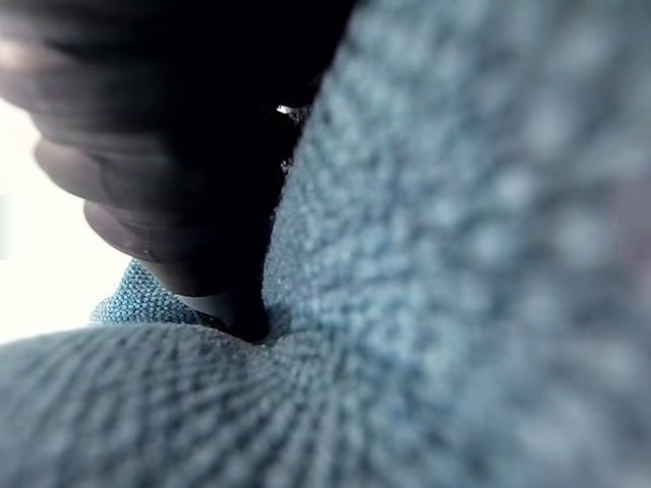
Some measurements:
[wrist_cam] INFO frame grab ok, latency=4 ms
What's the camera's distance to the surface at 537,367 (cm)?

approximately 1.7 centimetres

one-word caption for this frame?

Fabric

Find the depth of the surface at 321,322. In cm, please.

approximately 3.7 centimetres

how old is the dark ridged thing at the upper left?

Can't tell its age from a photo.

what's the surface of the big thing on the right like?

Bumpy, woven texture

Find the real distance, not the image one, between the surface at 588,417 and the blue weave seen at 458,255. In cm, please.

approximately 1.8 centimetres

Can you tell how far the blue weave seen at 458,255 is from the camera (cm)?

approximately 2.4 centimetres

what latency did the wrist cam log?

It logged a latency of 4 ms.

